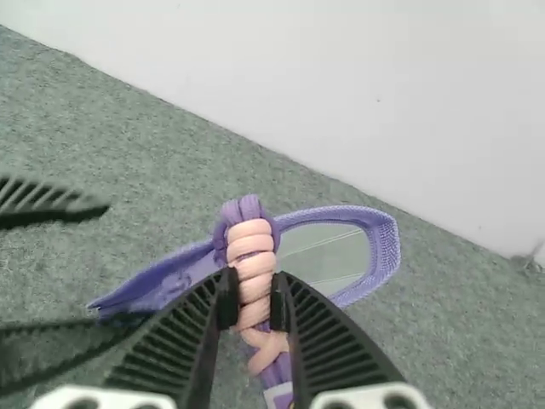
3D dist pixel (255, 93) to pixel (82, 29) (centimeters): 22.3
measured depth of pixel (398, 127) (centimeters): 46.9
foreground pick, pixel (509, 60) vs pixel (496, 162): pixel (509, 60)
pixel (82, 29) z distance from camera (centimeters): 47.0
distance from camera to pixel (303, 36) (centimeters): 43.2
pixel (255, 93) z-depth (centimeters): 48.7
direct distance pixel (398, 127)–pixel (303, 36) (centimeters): 15.6
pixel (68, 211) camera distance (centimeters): 16.5
